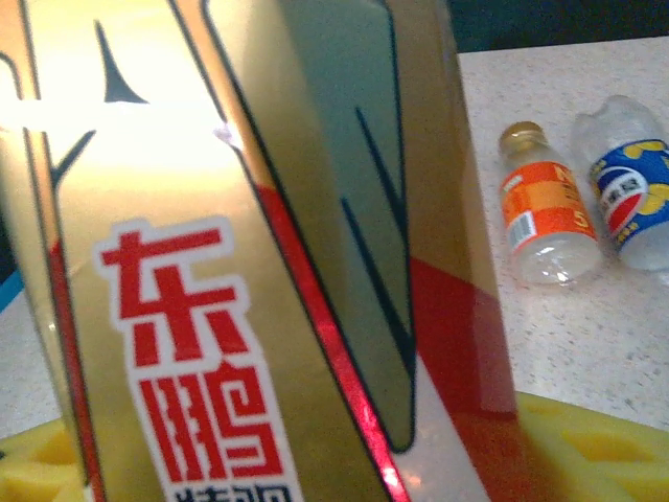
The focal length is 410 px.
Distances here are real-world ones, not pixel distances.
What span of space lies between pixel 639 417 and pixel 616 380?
0.080ft

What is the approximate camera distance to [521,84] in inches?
18.60

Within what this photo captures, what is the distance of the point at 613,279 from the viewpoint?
0.30 metres

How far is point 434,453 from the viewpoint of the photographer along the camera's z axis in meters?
0.05

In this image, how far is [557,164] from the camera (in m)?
0.32

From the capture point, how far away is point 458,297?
55 millimetres

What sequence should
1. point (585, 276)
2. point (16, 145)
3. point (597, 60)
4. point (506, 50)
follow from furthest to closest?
point (506, 50) > point (597, 60) > point (585, 276) > point (16, 145)

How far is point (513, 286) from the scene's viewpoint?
1.082 ft

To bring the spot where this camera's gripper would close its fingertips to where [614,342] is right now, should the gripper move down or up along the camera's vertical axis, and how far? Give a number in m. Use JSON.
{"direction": "down", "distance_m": 0.026}

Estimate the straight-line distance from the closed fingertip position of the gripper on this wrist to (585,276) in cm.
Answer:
28.2

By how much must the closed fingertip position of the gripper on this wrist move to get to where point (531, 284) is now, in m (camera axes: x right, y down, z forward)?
(0.155, -0.011, 0.232)

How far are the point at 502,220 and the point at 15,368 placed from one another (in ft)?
1.87

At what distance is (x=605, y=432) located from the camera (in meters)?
0.06

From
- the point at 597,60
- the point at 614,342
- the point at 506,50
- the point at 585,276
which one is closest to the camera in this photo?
the point at 614,342

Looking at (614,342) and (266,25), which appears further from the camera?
(614,342)

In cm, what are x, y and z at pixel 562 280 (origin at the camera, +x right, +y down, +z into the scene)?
(17.2, 1.9, 30.7)

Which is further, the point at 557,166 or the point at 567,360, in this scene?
the point at 557,166

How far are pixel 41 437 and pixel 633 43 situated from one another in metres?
0.60

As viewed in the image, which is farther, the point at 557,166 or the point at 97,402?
the point at 557,166

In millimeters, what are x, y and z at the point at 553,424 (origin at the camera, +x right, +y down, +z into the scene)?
(37, 29, 70)

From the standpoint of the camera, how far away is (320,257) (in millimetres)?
51

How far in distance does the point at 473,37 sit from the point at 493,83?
3.41 inches

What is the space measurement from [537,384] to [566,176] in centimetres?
15.8

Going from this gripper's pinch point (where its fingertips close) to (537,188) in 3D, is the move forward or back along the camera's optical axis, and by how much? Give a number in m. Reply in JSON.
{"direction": "forward", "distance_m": 0.212}

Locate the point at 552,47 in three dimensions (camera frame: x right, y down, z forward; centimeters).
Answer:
(26.4, -25.3, 49.3)

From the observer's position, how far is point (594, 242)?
10.91 inches

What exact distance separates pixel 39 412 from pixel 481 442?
0.52m
